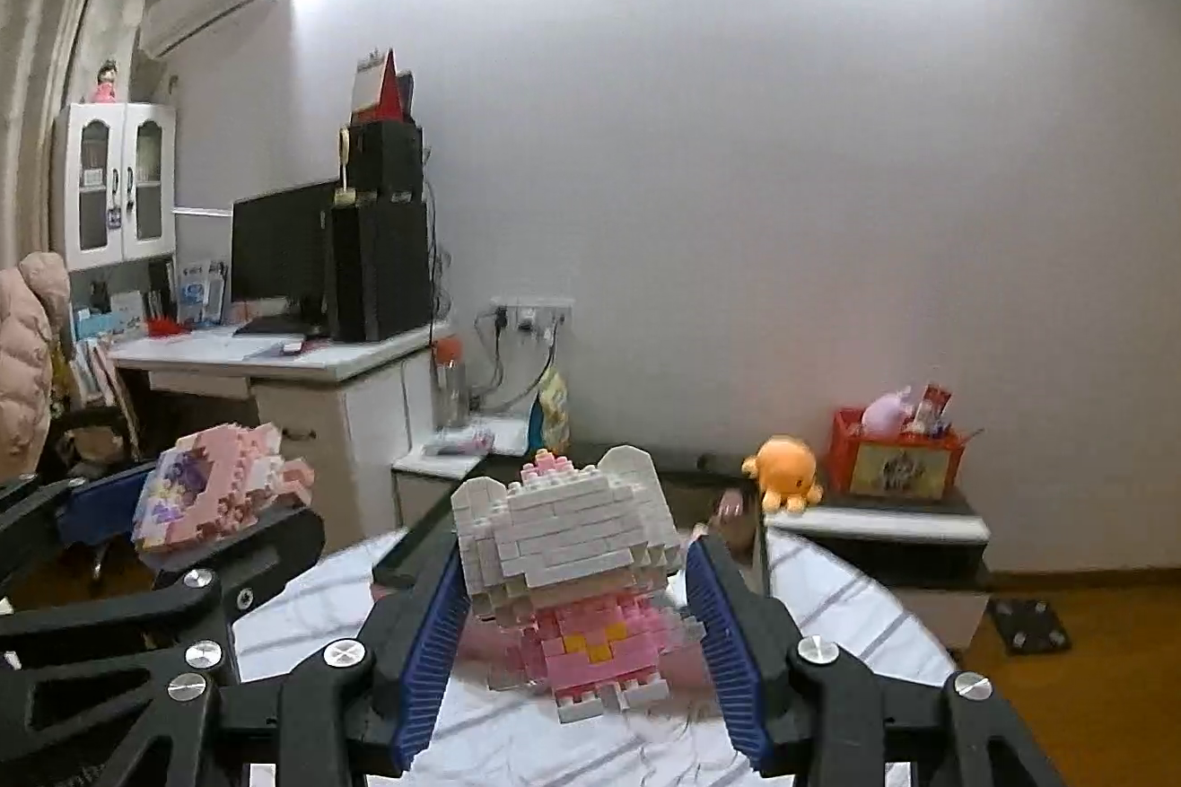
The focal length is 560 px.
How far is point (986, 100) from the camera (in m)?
1.00
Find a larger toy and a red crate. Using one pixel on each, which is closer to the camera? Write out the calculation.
Larger toy: at (569, 554), depth ≈ 9.7 cm
Red crate: at (863, 465), depth ≈ 118.9 cm
Comparison: 9.7 < 118.9
Closer: larger toy
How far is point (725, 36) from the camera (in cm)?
116.8
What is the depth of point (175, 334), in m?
1.76
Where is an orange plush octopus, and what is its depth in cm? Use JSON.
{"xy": [783, 468], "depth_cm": 116.6}
